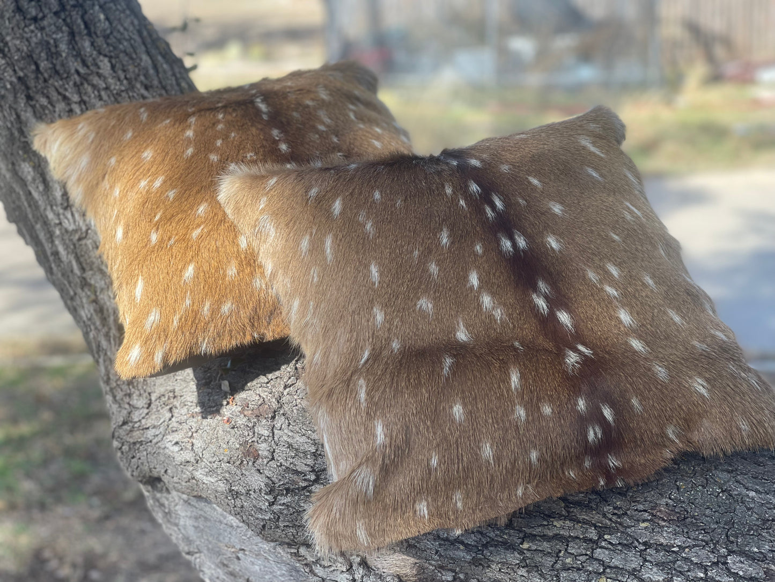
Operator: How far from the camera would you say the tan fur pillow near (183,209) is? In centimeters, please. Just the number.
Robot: 138.5
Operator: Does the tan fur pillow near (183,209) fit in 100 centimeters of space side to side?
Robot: yes
